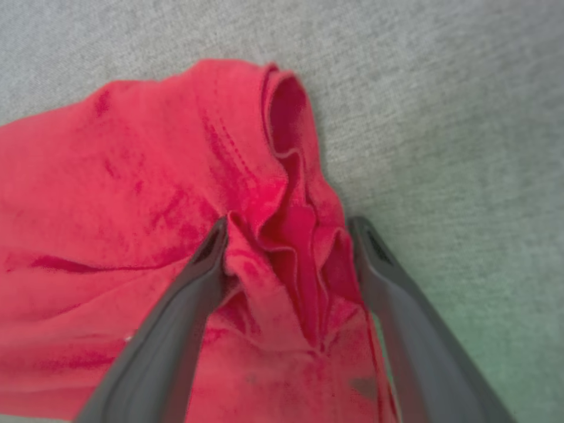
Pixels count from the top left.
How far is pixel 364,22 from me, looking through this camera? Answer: Around 9.6 centimetres
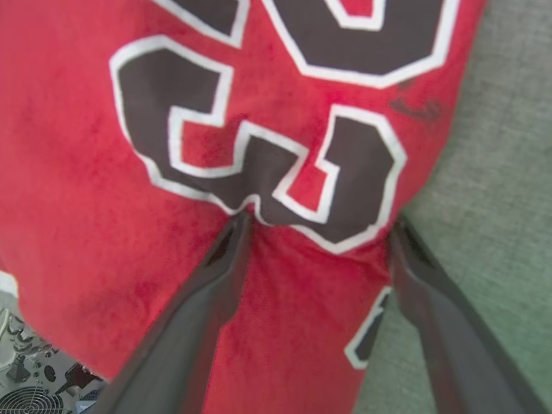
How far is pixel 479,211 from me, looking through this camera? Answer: Around 8.5 centimetres
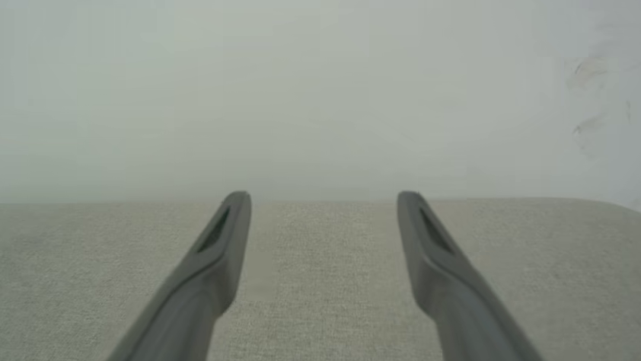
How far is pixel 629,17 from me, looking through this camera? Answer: Around 49.2 centimetres
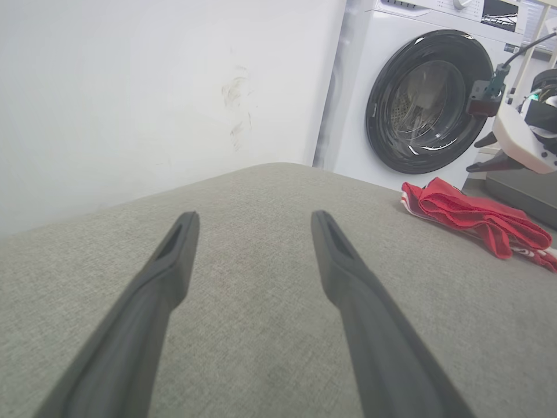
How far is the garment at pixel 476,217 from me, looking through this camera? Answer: Around 32.9 centimetres
